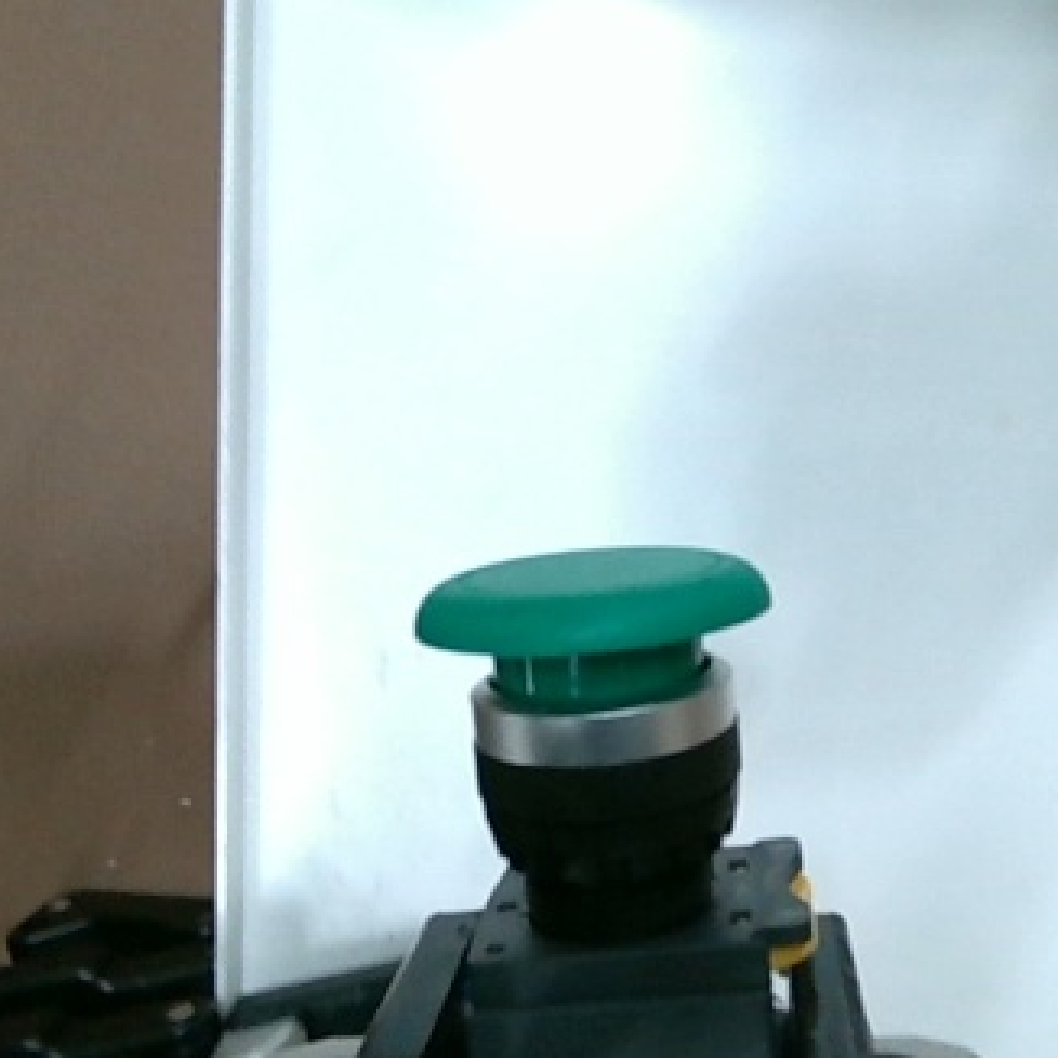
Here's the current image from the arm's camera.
The span of the green cap at pixel (585, 631) along its longest direction is 32 millimeters.
The image puts the green cap at pixel (585, 631) at a depth of 132 millimeters.
